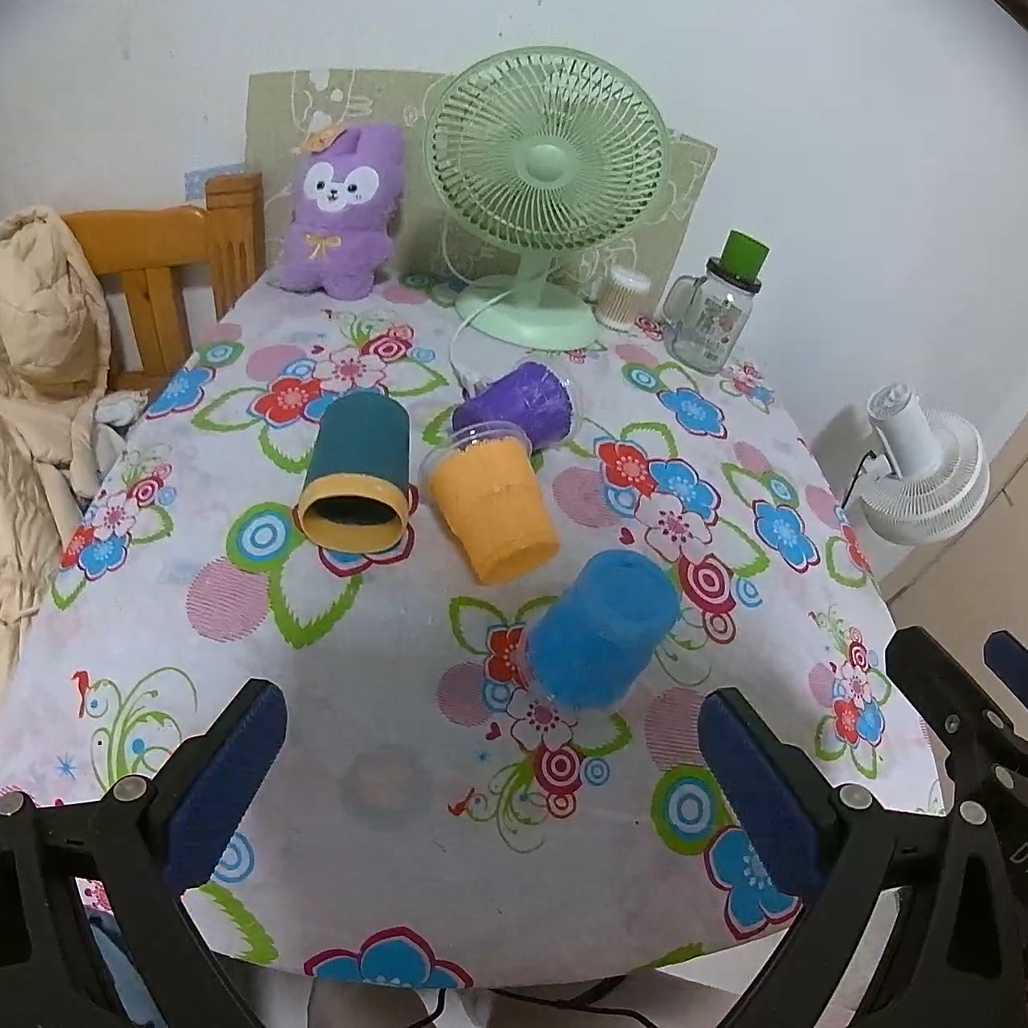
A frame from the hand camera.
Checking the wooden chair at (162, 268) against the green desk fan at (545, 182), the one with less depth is the green desk fan.
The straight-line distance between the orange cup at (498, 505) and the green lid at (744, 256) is 0.46 m.
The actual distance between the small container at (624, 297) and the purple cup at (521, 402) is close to 0.33 m.
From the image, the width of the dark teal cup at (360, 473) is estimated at 0.06 m.
